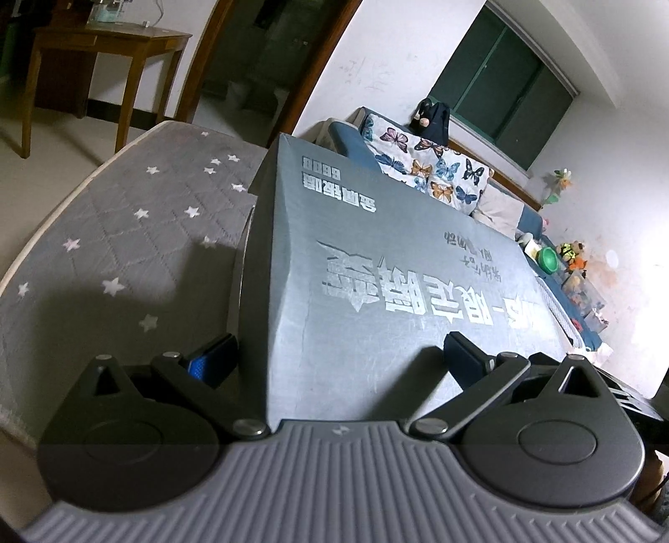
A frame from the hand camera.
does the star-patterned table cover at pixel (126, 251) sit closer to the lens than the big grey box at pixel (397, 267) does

no

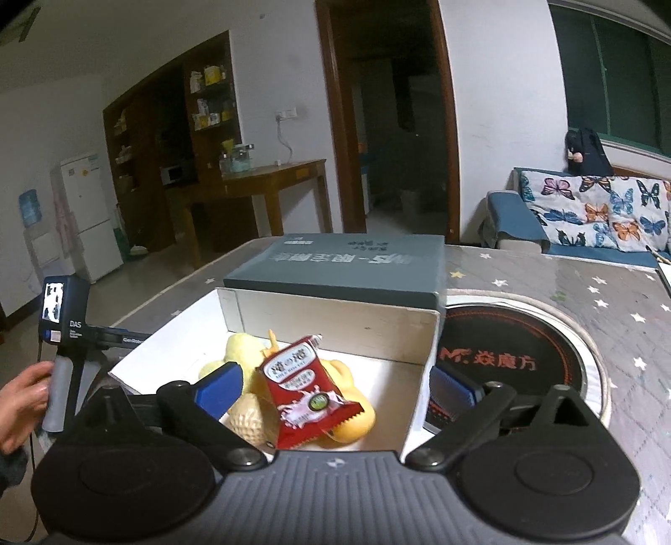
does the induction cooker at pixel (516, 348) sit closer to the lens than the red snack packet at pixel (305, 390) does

no

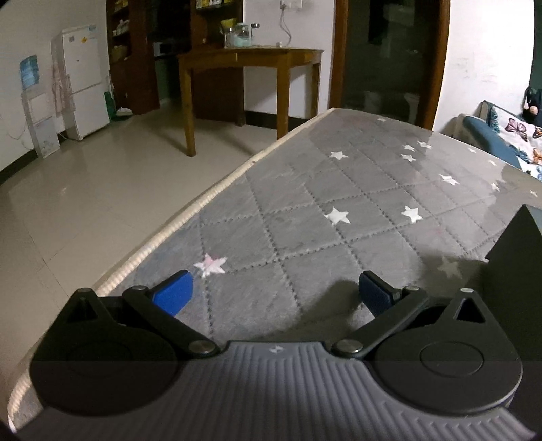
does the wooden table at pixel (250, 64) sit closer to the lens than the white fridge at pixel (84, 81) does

yes

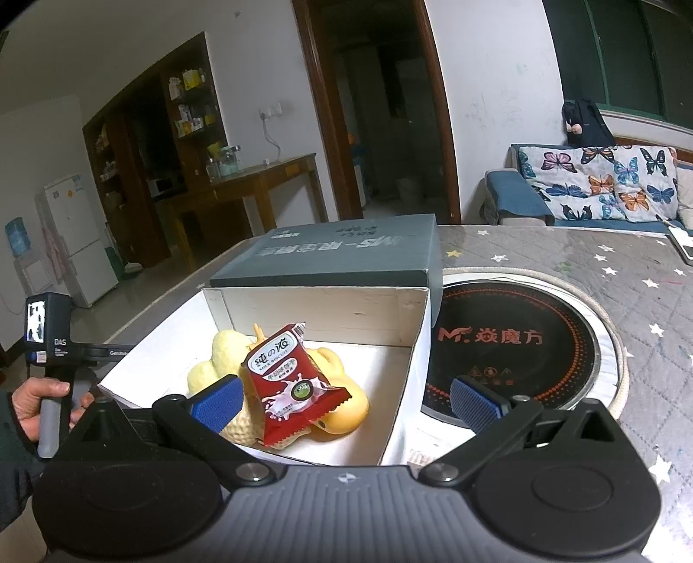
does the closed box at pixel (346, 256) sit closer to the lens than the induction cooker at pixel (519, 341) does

no

